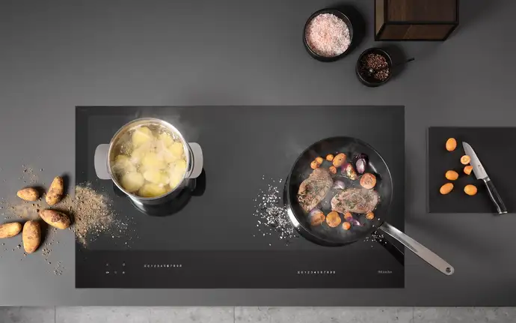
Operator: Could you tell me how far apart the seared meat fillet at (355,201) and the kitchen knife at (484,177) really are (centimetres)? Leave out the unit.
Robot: 38
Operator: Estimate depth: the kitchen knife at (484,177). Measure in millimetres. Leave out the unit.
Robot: 1377
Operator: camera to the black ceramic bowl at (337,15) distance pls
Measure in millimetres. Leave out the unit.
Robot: 1358
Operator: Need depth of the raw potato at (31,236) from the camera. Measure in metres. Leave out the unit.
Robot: 1.38
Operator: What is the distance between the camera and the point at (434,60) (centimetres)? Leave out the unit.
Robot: 141
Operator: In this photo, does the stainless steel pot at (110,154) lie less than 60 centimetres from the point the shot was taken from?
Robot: nope
